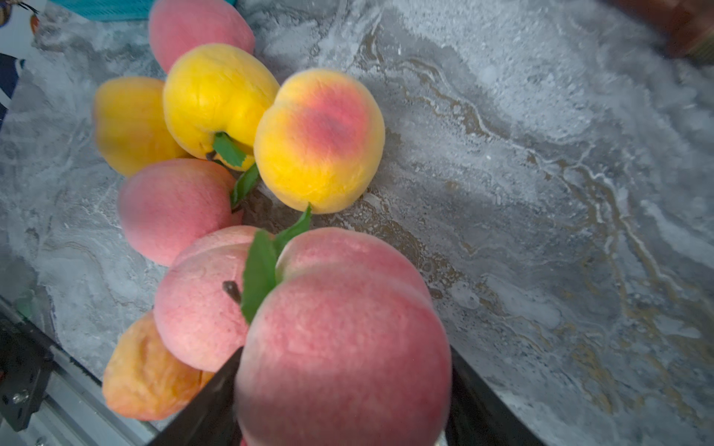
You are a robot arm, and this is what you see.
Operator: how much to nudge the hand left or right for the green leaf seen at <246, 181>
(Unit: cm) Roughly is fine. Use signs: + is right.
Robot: -8
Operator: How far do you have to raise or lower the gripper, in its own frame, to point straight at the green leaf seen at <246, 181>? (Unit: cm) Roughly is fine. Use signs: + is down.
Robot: -3
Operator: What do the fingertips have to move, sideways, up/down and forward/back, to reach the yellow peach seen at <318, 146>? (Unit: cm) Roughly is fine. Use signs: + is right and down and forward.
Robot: -1, -6, +6
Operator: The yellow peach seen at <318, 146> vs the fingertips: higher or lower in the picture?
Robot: higher
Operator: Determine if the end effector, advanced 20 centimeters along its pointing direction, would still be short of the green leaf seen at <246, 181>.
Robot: nope
